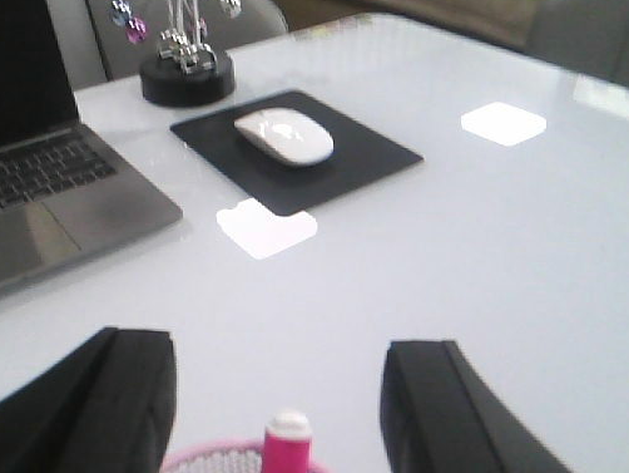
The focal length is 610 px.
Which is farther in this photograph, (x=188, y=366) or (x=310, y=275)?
(x=310, y=275)

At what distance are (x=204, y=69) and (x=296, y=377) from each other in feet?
1.328

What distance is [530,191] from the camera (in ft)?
1.738

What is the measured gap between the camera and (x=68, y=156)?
1.790ft

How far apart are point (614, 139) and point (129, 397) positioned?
1.994 ft

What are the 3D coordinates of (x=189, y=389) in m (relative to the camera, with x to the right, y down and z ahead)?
(-0.073, 0.089, 0.357)

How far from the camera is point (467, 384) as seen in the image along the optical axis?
9.9 centimetres

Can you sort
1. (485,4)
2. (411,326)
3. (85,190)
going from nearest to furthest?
(411,326), (85,190), (485,4)

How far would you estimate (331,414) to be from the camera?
0.346 metres

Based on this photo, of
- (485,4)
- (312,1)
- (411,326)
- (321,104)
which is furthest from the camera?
(312,1)

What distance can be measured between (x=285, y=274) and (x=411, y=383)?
343 mm

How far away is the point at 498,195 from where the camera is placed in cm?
52.4

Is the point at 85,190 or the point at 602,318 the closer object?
the point at 602,318

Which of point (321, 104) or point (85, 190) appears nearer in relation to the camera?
point (85, 190)

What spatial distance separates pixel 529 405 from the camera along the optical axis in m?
0.355

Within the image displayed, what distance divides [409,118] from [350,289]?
0.270 metres

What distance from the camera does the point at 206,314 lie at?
0.405 metres

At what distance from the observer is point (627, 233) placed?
484 mm

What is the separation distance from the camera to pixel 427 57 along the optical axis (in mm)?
774

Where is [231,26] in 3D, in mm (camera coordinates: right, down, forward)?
(-116, -292, 855)

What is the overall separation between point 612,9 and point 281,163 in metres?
0.578

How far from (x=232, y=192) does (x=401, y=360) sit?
0.429 m

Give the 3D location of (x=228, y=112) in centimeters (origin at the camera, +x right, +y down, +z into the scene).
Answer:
(-9.0, -13.0, 63.9)
